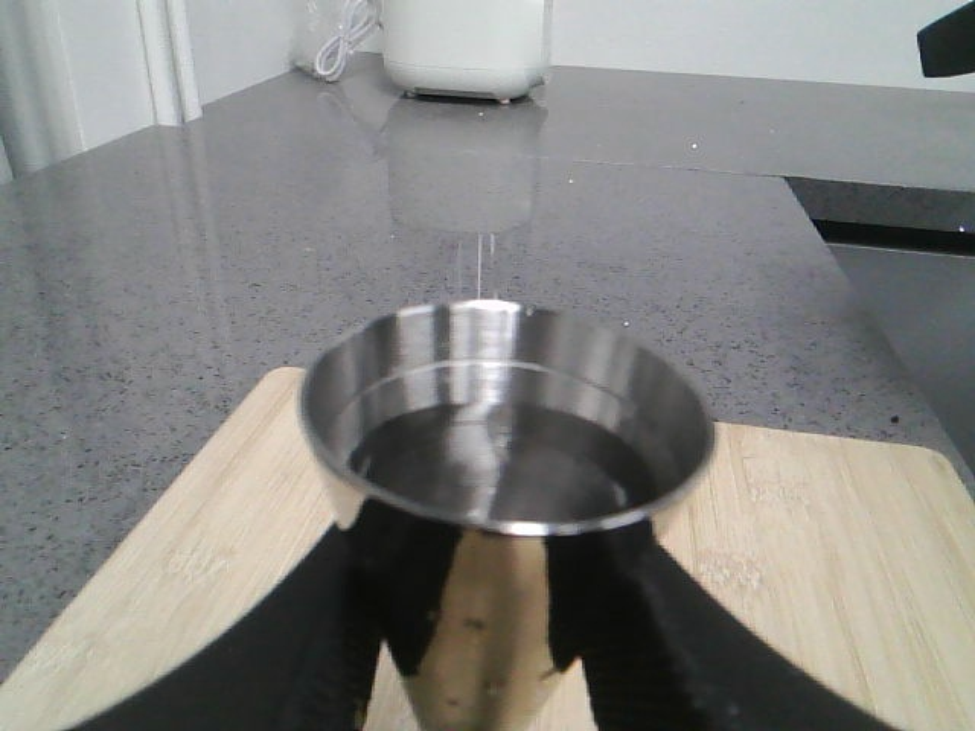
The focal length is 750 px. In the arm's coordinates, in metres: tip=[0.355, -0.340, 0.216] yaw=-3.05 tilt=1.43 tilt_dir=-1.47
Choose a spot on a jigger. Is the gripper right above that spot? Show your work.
Jigger: pixel (489, 434)
Where the gripper would land: (485, 548)
Gap right in the image ≈ 0.001 m
Gap up in the image ≈ 0.007 m
Image right, in the arm's axes = (cos(yaw), sin(yaw)) = (cos(-3.05), sin(-3.05)) = (-0.996, -0.091)
Image up, in the arm's axes = (-sin(yaw), cos(yaw)) = (0.091, -0.996)
Move = gap right * image right + gap up * image up = 0.001 * (-0.996, -0.091) + 0.007 * (0.091, -0.996) = (0.000, -0.007) m
New position = tip + move = (0.355, -0.340) + (0.000, -0.007) = (0.355, -0.347) m
Length of the move = sqrt(0.000^2 + (-0.007)^2) = 0.007 m
Lined up (within 0.02 m)? 0.007 < 0.02, so yes
